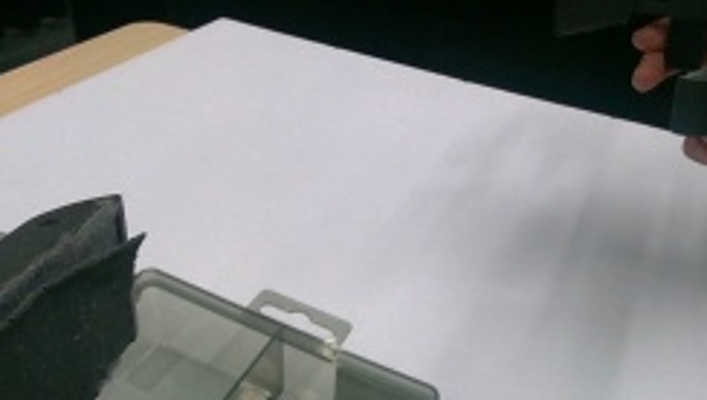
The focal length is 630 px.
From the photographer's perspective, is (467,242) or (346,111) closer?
(467,242)

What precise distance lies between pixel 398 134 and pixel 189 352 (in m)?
0.227

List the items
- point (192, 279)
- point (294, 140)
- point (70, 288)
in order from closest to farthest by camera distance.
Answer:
1. point (70, 288)
2. point (192, 279)
3. point (294, 140)

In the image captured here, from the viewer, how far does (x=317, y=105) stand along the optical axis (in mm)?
469

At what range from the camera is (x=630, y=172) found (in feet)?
1.392

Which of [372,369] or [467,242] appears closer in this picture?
[372,369]

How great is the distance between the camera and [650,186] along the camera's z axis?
0.410 meters

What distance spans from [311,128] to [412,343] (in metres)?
0.198

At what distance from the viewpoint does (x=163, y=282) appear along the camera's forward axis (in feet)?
0.823

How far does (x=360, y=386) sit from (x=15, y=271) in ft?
0.597

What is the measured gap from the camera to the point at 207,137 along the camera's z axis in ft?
1.386

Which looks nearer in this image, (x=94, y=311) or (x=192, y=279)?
(x=94, y=311)

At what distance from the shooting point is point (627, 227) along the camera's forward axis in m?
0.372

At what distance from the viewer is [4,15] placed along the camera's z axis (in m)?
2.083

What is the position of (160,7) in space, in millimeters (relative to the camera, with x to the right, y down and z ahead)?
(-414, -416, 1351)

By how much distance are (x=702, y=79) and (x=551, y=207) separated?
18.8cm

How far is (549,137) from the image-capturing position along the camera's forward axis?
45.6 cm

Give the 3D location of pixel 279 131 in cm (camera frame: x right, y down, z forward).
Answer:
(-5.0, -4.7, 43.3)

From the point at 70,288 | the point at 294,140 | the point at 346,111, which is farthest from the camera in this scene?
the point at 346,111

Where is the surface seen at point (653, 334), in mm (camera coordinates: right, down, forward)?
(146, 66, 301)

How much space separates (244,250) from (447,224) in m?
0.115

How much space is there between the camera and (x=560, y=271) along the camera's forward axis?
334 millimetres

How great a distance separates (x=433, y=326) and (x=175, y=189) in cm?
17.3
